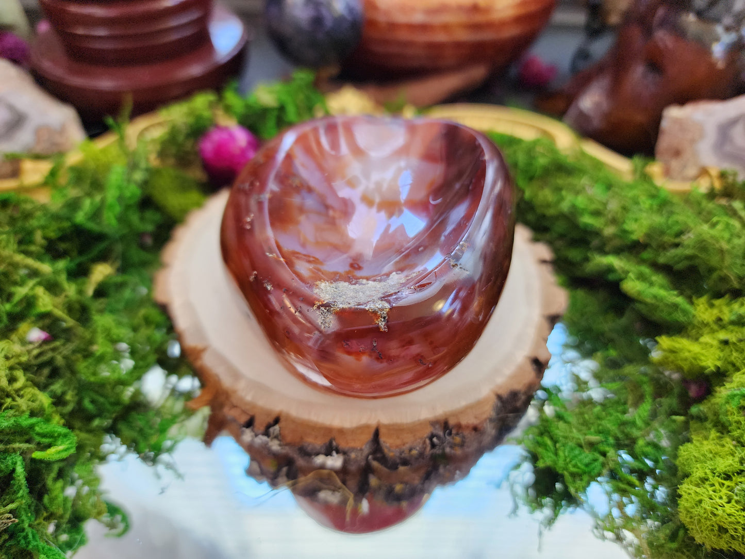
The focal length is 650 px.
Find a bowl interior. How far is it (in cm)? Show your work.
Position in the image: (374, 196)
Endpoints: (269, 220), (484, 170)
Size in pixels = √((484 - 269)² + (220 - 170)²) = 221 px
Actual size ≈ 5.3 cm
Depth = focal length × actual size / size in pixels = 650 × 5.3 / 221 = 15.6 cm
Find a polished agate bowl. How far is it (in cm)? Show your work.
Position in the image: (373, 248)
Endpoints: (247, 302), (511, 187)
Size in pixels = √((511 - 247)² + (302 - 187)²) = 288 px
Actual size ≈ 6.4 cm
Depth = focal length × actual size / size in pixels = 650 × 6.4 / 288 = 14.4 cm
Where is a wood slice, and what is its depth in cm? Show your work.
Position in the image: (346, 418)
Endpoints: (182, 344), (539, 379)
Size in pixels = √((539 - 182)² + (379 - 344)²) = 359 px
Actual size ≈ 8.4 cm
Depth = focal length × actual size / size in pixels = 650 × 8.4 / 359 = 15.2 cm
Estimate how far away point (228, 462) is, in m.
0.159
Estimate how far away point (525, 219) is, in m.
0.186
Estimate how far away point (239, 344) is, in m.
0.155
